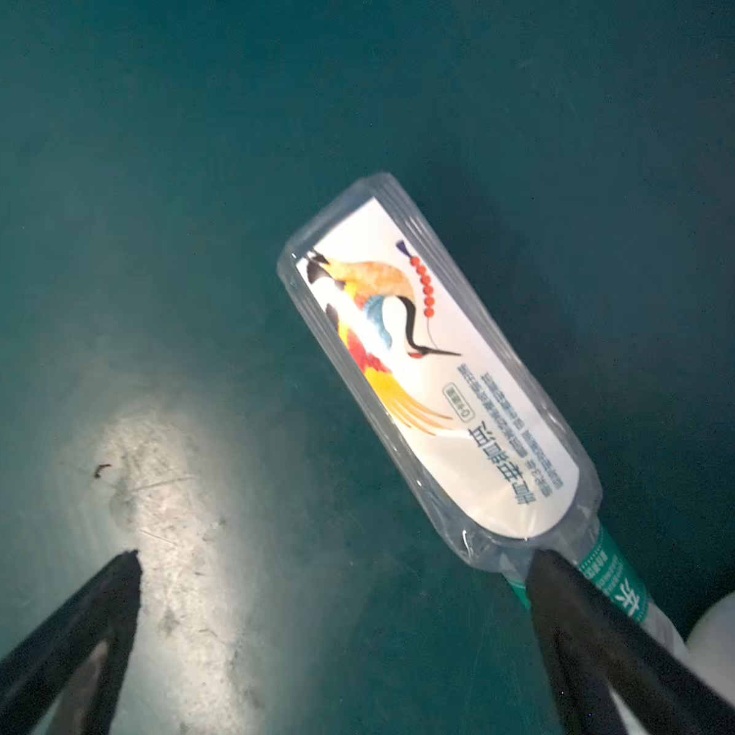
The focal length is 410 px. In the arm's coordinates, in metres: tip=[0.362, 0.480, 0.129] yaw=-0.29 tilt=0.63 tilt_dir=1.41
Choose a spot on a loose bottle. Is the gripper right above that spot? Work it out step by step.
Loose bottle: pixel (430, 369)
Going straight down, the gripper lands at: (343, 485)
Error right in the picture ≈ 0.033 m
Error up in the picture ≈ 0.046 m
Picture right, in the arm's axes = (cos(yaw), sin(yaw)) = (cos(-0.29), sin(-0.29)) = (0.958, -0.286)
Picture up, in the arm's axes = (-sin(yaw), cos(yaw)) = (0.286, 0.958)
Move = error right * picture right + error up * picture up = 0.033 * (0.958, -0.286) + 0.046 * (0.286, 0.958) = (0.045, 0.035) m
Goal = tip + move = (0.362, 0.480) + (0.045, 0.035) = (0.407, 0.515) m
Distance to move = sqrt(0.045^2 + 0.035^2) = 0.057 m
Lined up (within 0.02 m)? 0.057 >= 0.02, so no
